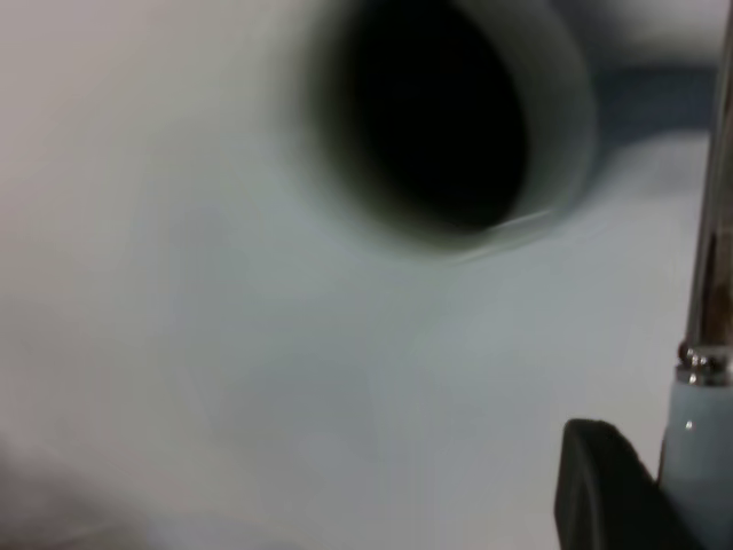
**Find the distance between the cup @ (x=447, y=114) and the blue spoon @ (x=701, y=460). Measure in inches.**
About 7.5 in

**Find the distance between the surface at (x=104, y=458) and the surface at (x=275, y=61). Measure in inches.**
About 13.5 in

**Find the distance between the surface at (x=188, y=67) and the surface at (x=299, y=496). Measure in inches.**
About 9.9 in

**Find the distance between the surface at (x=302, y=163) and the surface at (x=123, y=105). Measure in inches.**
About 4.4 in

